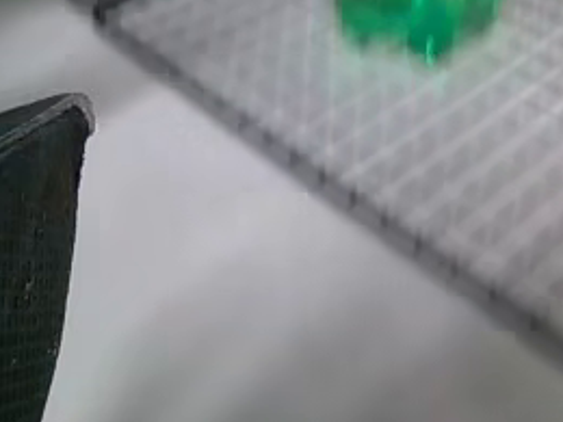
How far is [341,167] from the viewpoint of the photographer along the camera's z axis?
0.256 metres

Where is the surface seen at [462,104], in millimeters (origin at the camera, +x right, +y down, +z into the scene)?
(58, -34, 273)

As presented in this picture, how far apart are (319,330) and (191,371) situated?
0.032 m

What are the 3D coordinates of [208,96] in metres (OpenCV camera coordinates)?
(-0.024, -0.039, 0.285)

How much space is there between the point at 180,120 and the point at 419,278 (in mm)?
96

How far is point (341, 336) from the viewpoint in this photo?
212mm

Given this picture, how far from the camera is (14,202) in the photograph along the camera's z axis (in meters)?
0.079

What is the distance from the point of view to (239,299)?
22.2cm

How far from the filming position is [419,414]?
196 mm

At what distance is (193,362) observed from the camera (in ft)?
0.684

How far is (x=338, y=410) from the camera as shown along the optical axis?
197 millimetres

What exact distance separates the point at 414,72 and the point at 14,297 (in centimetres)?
22.6

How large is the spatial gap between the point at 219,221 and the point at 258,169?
0.079 feet

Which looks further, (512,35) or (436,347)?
(512,35)

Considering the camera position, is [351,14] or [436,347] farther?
[351,14]

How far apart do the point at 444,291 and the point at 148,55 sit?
5.67 inches

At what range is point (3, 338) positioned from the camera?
0.252 ft

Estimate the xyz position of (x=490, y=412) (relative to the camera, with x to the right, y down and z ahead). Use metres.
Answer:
(0.046, 0.044, 0.195)

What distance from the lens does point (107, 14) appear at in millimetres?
325

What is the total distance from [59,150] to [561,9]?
262 mm
